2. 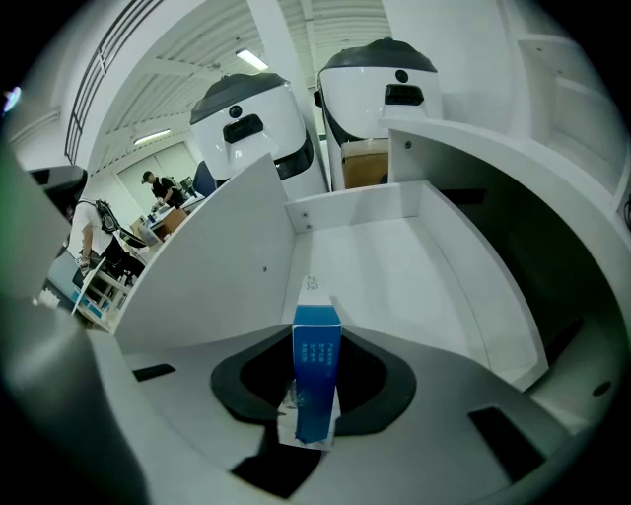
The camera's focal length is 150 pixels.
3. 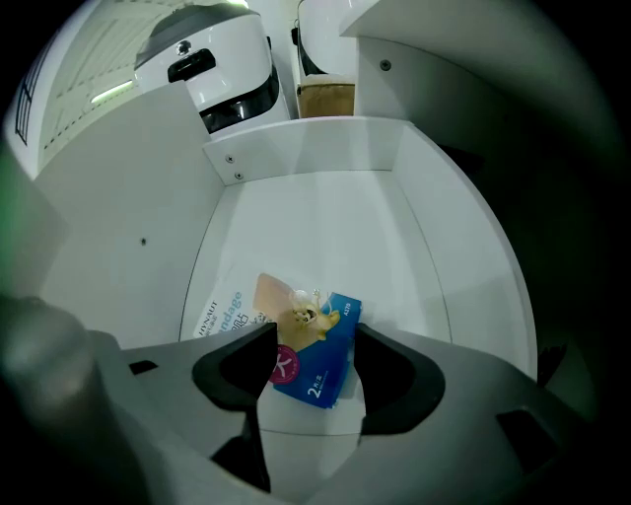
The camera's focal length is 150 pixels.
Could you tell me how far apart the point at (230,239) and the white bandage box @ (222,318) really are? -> 9.7 cm.
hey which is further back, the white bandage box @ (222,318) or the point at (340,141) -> The point at (340,141).
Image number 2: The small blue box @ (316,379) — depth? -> 7.4 cm.
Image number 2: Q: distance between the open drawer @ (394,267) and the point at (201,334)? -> 26.1 cm.
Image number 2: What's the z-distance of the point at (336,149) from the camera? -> 59.9 cm.
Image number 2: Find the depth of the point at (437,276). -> 19.5 cm.
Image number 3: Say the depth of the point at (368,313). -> 12.5 cm.
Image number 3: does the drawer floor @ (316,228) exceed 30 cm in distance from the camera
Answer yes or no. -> No.
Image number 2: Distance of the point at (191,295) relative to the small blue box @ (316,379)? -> 10.0 cm.
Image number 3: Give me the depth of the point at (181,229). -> 14.2 cm.
